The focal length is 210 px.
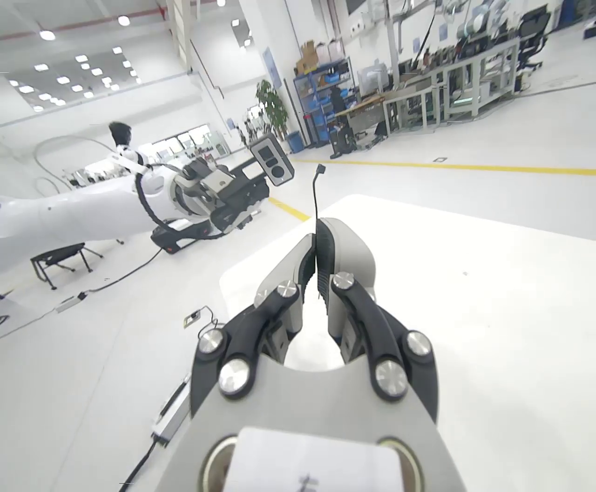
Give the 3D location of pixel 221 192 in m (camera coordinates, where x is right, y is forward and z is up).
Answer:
(-0.086, 0.188, 0.034)

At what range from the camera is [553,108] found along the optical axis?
2.502 meters

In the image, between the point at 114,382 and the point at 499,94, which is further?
the point at 499,94

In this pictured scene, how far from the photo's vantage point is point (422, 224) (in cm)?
54.8

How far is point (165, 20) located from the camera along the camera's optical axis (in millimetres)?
5324

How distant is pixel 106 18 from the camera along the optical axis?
476.6 cm

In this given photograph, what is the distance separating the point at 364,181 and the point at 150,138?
6.072 metres

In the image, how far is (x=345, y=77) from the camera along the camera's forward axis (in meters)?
4.110

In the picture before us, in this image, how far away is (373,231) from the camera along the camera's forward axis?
1.954ft

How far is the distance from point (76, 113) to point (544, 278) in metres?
8.004

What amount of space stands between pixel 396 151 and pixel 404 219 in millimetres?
3065

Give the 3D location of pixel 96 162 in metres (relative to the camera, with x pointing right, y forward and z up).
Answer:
(-5.380, 5.087, 1.658)

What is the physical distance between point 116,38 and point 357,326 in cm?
827.9

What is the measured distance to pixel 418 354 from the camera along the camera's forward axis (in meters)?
0.066

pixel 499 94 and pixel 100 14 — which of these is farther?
pixel 100 14

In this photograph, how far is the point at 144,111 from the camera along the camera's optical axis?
17.678 feet

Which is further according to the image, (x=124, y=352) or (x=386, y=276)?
(x=124, y=352)
